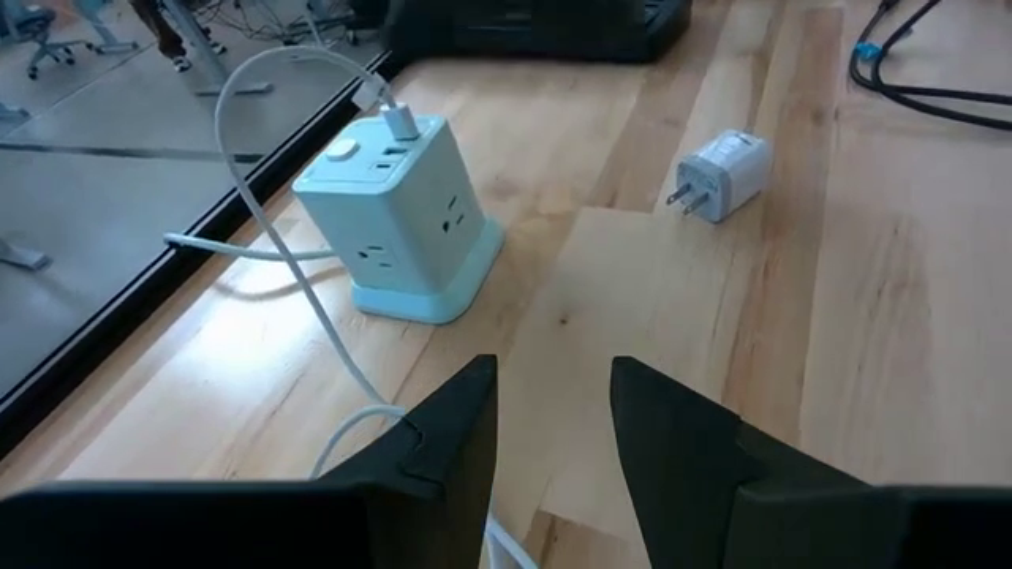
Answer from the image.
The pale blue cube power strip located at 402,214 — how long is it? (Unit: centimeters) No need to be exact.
Looks like 12 centimeters.
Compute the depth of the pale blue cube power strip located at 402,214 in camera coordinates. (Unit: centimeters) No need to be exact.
Somewhere near 24 centimeters.
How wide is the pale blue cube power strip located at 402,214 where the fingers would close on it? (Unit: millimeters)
Around 82 millimeters across.
